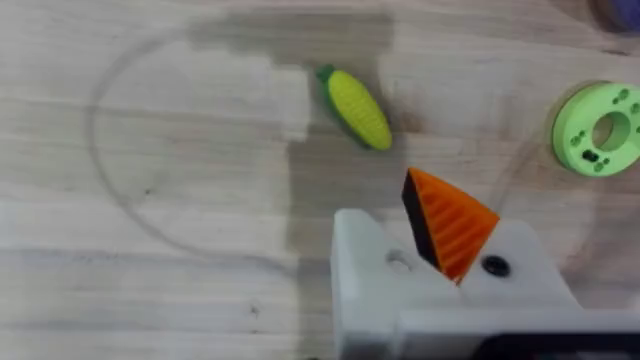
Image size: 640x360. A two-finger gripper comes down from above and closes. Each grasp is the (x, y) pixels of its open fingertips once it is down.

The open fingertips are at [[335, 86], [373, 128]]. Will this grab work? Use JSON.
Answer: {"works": false, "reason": "too_narrow"}

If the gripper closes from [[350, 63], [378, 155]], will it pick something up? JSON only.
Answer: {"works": true}

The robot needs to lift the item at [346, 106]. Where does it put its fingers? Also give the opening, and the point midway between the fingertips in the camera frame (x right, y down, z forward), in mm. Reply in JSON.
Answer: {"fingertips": [[332, 126], [376, 89]], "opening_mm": 52, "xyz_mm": [34, -69, 332]}

